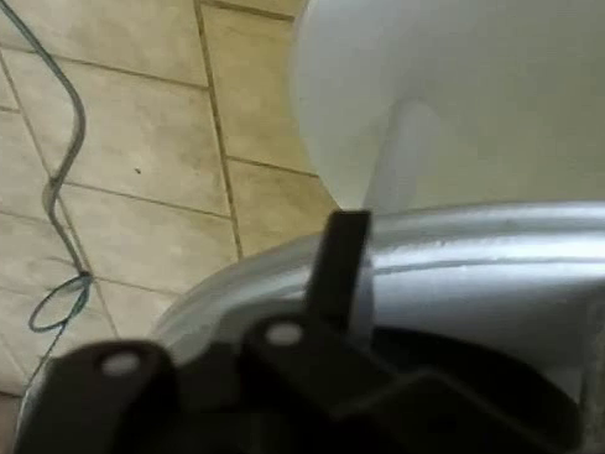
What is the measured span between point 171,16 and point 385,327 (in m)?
0.920

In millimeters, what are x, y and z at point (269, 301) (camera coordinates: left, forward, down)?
(11, 320, 25)

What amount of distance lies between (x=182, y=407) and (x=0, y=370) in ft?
8.039

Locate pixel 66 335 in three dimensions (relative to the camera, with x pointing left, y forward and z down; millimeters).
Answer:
(508, 2130, 234)

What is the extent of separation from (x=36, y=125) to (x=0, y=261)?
20.97 inches

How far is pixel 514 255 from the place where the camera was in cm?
26.3

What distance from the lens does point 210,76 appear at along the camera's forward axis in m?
1.232

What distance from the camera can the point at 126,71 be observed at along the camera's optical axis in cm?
127.8

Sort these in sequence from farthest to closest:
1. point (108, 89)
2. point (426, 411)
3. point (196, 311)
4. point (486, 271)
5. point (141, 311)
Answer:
1. point (141, 311)
2. point (108, 89)
3. point (196, 311)
4. point (486, 271)
5. point (426, 411)

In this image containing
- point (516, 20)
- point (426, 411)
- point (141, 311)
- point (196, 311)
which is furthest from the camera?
point (141, 311)

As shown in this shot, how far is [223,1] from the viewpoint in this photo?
43.58 inches

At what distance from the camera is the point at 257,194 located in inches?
56.73

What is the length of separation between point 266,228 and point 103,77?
0.366 metres

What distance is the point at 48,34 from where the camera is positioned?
126.2 cm

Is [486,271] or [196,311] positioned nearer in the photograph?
[486,271]

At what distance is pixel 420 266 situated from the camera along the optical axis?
279mm

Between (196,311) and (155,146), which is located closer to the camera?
(196,311)

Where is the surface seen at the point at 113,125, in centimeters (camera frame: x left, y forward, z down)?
(27.6, 139.7, -15.3)

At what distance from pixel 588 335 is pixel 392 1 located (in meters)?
0.335

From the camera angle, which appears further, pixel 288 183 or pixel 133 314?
pixel 133 314

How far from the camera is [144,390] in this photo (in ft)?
0.357

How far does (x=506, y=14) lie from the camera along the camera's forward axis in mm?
528

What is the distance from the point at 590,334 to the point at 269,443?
0.163 metres
